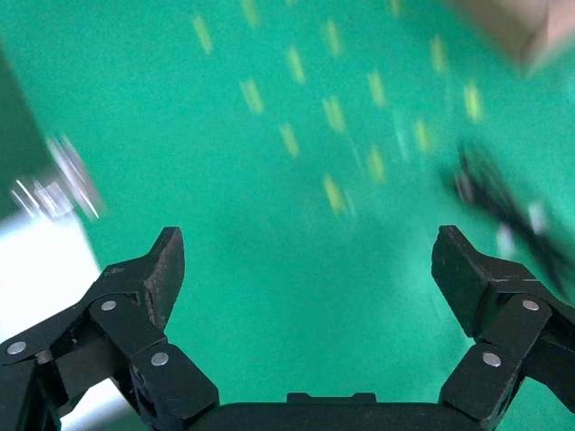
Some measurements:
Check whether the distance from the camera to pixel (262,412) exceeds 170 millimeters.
No
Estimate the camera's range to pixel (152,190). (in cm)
31.0 centimeters
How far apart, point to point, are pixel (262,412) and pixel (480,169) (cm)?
29.5 centimeters
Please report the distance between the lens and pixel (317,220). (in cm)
30.5 centimeters
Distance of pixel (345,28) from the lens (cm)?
34.1 centimeters
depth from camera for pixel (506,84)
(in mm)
321 millimeters
